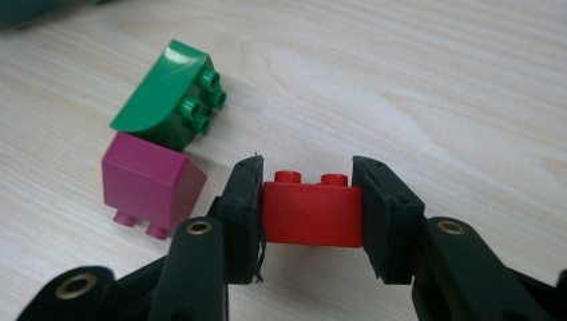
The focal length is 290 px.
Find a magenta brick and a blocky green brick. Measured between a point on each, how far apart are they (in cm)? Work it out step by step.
Magenta brick: at (154, 179), depth ~ 11.0 cm
Blocky green brick: at (163, 115), depth ~ 11.9 cm
Offset across the image ~ 2.6 cm
Depth offset = 11.9 - 11.0 = 0.9 cm
Straight-line distance = sqrt(offset across the image**2 + depth offset**2) = sqrt(2.6**2 + 0.9**2) = 2.8 cm
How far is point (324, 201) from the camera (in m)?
0.091
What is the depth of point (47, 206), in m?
0.138
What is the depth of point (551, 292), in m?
0.060
